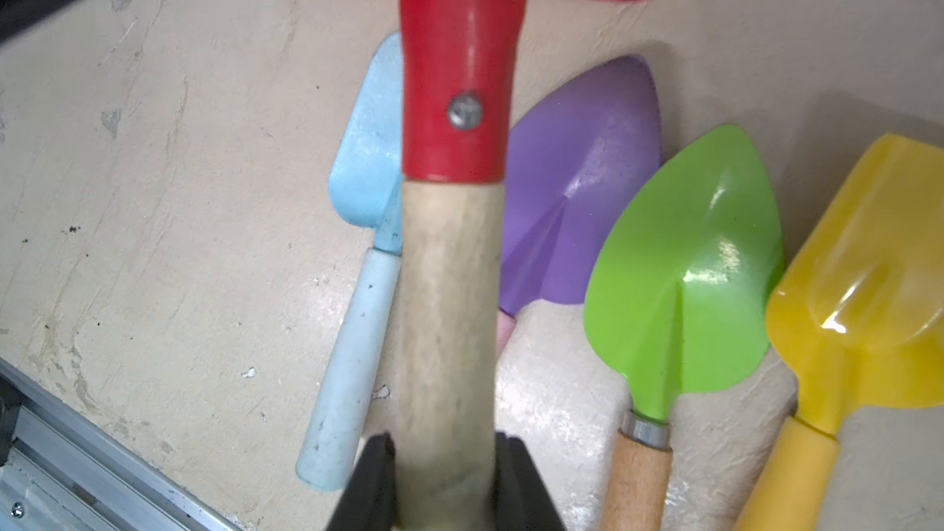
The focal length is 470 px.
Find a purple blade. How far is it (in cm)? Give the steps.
Pixel: (584, 145)
Endpoints: (576, 303), (587, 71)
Span in pixels = √((587 − 576)² + (303 − 71)²) = 232 px
Real span ≈ 9.5 cm
Distance = focal length × real span / span in pixels = 470 × 9.5 / 232 = 19.2 cm
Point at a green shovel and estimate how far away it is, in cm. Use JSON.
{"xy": [690, 264], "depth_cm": 19.5}
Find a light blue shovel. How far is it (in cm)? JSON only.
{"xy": [365, 172], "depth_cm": 23.5}
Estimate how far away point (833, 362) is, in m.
0.178
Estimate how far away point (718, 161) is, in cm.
18.3
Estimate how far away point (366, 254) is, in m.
0.227
